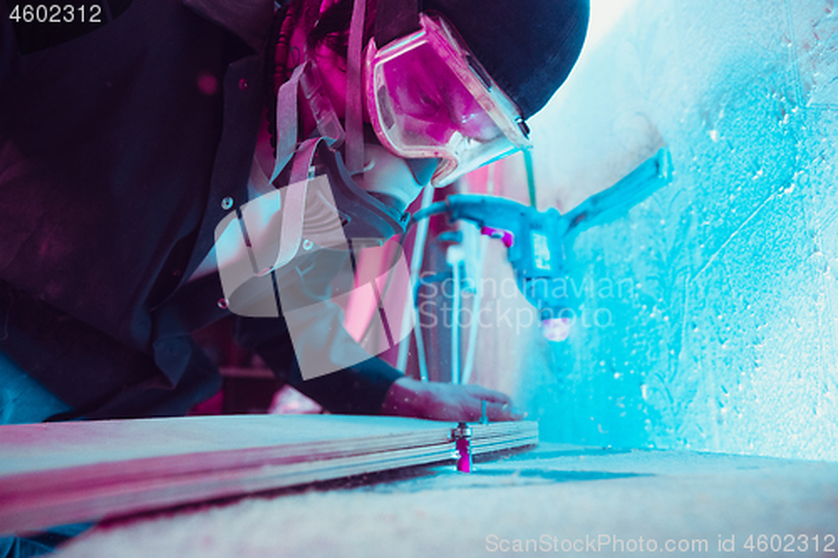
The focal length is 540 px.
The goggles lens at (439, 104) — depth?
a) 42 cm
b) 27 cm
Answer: a) 42 cm
